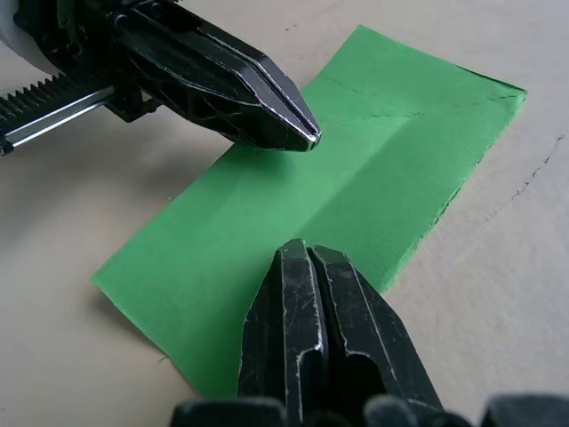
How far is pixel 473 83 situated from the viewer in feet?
0.43

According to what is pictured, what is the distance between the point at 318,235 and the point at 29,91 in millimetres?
108

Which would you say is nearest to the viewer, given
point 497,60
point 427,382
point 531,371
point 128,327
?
point 427,382

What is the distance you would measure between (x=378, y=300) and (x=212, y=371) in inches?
1.94

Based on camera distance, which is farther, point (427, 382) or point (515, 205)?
point (515, 205)

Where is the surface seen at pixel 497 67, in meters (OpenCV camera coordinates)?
(0.086, -0.058, 0.140)

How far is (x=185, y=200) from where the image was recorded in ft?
0.39

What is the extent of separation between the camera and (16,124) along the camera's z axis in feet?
0.35

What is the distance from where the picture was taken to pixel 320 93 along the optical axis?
141 millimetres

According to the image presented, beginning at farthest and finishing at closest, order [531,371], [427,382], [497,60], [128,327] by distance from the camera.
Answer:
[497,60] → [128,327] → [531,371] → [427,382]

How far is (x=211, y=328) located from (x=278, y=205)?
0.145 ft

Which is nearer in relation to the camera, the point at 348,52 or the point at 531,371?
the point at 531,371

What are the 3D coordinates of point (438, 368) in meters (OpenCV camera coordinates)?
(0.040, 0.041, 0.090)

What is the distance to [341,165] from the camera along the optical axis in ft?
0.40

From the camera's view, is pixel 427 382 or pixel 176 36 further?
pixel 176 36

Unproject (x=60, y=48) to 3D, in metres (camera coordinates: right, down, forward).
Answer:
(-0.082, -0.059, 0.126)

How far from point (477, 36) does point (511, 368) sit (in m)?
0.14

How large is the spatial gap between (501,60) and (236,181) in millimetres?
120

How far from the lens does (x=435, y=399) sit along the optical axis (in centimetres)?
5.5

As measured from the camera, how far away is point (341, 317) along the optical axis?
2.52 inches

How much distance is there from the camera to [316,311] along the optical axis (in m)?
0.07

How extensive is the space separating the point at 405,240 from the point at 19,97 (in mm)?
133

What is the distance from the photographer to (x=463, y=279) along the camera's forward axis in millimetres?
100
